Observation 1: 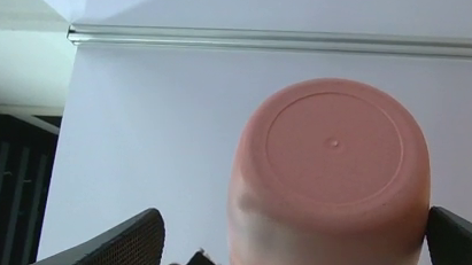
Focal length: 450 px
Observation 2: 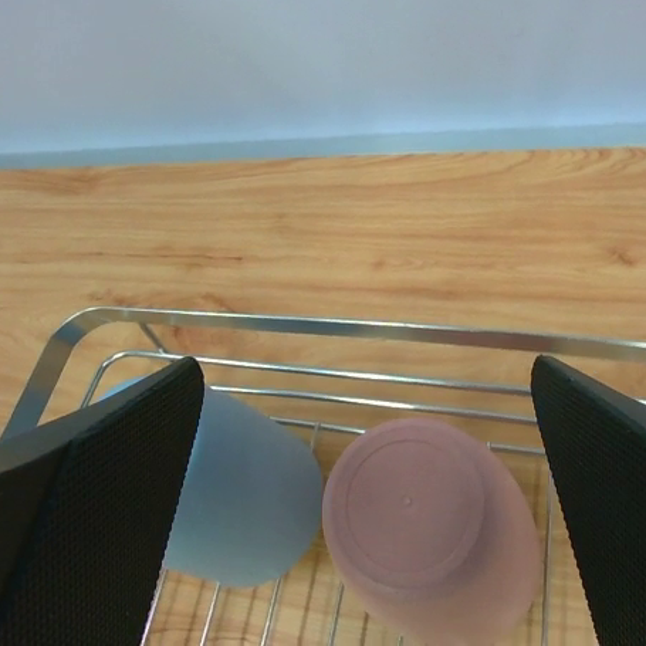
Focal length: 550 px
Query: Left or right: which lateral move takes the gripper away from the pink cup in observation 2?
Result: left
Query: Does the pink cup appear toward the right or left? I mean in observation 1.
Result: right
